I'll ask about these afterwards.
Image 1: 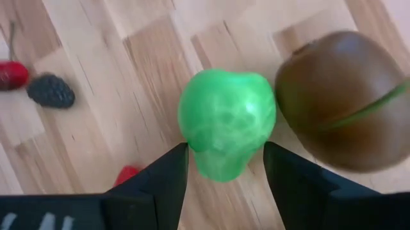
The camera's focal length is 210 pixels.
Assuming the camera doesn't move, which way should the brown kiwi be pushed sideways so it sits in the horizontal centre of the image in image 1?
left
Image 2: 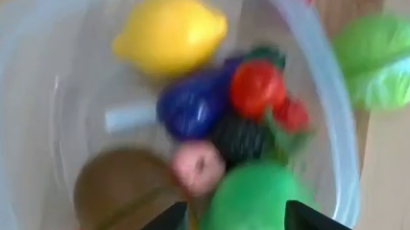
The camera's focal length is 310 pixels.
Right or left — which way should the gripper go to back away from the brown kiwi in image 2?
right
